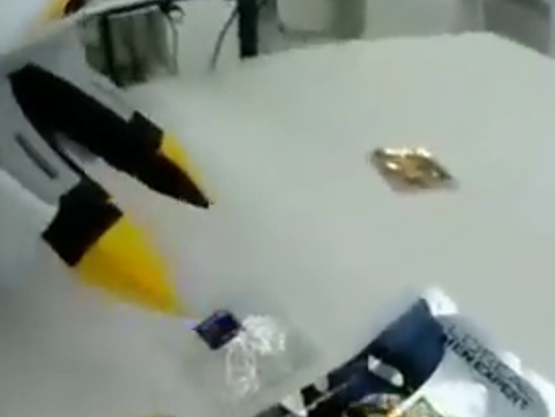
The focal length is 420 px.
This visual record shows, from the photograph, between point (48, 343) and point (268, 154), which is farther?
point (268, 154)

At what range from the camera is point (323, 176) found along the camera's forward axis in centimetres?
35.0

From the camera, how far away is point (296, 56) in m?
0.64

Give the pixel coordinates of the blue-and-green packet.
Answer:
(402,404)

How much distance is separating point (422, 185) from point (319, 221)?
0.11 metres

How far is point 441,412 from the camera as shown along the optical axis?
0.17 meters

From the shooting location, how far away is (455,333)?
0.708 ft

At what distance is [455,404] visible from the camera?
0.18m

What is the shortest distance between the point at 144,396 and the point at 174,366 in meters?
0.02

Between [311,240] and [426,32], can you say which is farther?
[426,32]

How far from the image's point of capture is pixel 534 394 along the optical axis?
179 mm

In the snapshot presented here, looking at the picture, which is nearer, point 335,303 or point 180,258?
point 335,303

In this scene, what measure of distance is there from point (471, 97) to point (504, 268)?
0.35 metres

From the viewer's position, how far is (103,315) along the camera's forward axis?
0.23m

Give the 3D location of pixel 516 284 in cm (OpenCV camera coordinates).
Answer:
(16.5, 4.9, 25.0)

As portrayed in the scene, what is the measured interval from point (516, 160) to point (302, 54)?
1.275 feet

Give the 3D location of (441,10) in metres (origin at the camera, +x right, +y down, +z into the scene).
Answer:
(1.009, -1.231, 2.226)

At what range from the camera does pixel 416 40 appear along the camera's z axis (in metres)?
0.78
